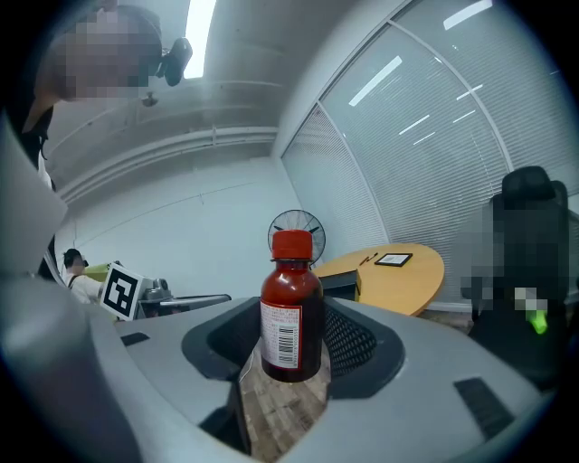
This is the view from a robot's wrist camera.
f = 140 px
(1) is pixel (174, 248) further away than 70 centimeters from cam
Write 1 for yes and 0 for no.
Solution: 1
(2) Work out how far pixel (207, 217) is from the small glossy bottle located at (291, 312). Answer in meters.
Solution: 2.000 meters
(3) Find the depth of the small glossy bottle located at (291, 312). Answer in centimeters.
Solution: 8.6 centimeters
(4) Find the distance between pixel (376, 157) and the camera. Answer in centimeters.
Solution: 99.0 centimeters
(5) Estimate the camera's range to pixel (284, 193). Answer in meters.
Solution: 2.269 meters
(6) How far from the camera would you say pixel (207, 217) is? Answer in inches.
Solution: 67.3 inches
